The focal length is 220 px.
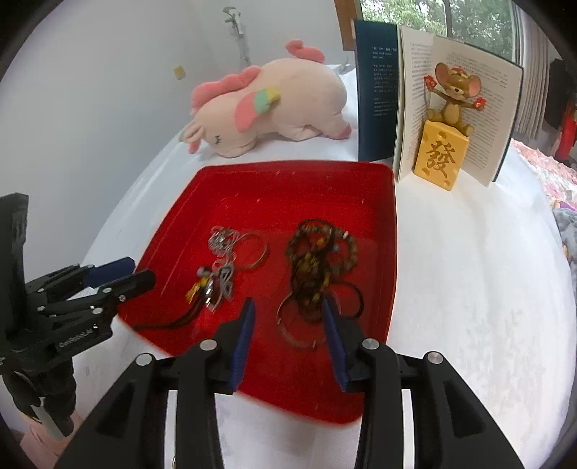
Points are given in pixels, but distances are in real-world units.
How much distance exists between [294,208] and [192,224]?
141mm

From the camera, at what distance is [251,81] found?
28.9cm

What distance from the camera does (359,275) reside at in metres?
0.21

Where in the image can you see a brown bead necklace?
(319,260)

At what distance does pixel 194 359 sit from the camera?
67mm

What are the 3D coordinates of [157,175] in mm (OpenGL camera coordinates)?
(-324, 174, -462)

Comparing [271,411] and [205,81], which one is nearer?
[271,411]

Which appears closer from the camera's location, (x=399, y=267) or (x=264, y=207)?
(x=399, y=267)

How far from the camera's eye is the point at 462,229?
209 mm

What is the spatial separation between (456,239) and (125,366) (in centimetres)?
45.3

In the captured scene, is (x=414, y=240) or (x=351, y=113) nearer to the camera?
(x=414, y=240)

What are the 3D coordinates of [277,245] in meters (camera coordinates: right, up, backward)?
(-0.012, 0.000, -0.259)

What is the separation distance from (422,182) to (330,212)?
0.484 ft

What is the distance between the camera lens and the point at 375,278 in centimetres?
20.4

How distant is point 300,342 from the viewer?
18.9cm

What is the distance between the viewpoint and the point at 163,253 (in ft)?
0.79

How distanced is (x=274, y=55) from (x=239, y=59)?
0.29 metres

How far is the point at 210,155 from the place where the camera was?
0.43m
